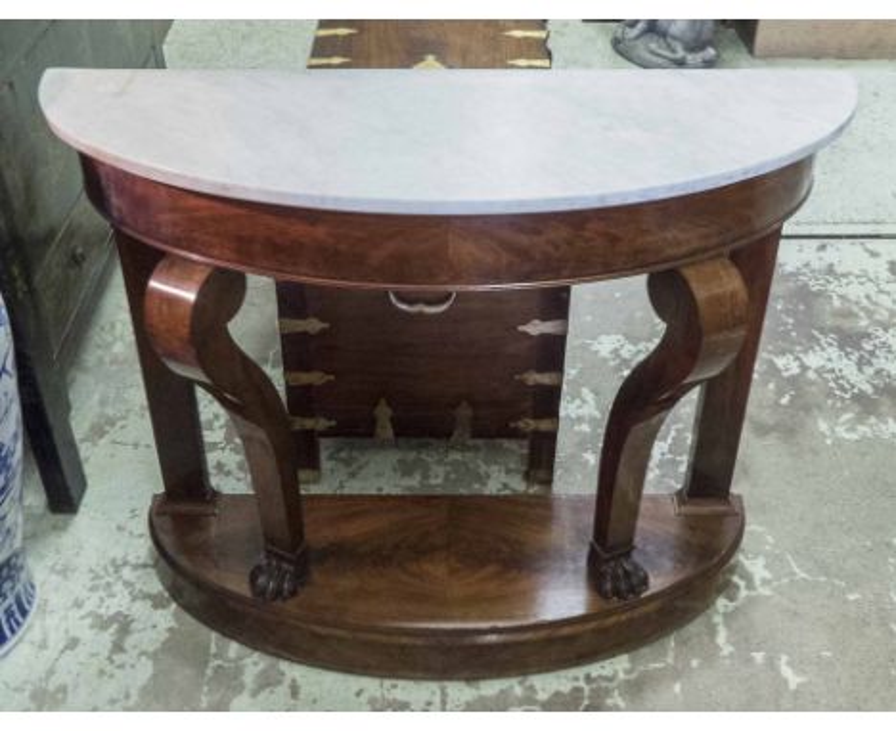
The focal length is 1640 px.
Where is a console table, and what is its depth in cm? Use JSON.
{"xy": [443, 247], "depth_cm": 228.2}
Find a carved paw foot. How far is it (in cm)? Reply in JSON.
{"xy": [276, 578], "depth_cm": 285.2}
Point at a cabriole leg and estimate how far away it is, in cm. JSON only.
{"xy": [246, 400], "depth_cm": 258.8}
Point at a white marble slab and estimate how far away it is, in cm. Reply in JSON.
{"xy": [448, 132], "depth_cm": 238.1}
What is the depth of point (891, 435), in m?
3.407
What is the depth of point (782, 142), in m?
2.343
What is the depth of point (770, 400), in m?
3.519
